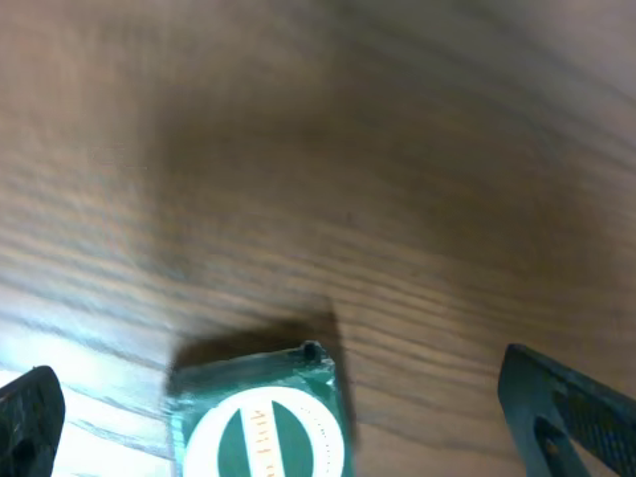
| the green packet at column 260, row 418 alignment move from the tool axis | Left: 0 centimeters and down: 5 centimeters |
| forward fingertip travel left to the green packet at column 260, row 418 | 4 centimeters |
